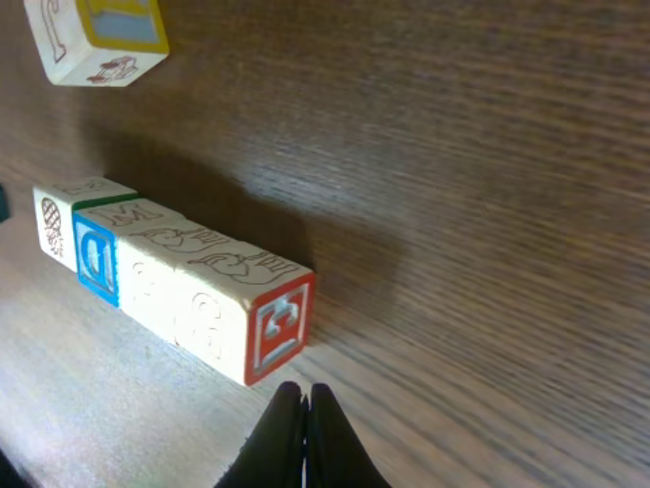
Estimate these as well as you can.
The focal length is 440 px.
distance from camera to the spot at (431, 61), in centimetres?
10.2 centimetres
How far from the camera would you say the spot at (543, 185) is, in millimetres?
96 millimetres
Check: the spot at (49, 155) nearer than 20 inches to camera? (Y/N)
Y
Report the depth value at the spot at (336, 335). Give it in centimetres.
13.9 centimetres
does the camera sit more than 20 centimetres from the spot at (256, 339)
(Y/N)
N
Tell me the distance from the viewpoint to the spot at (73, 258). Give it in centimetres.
16.4 centimetres
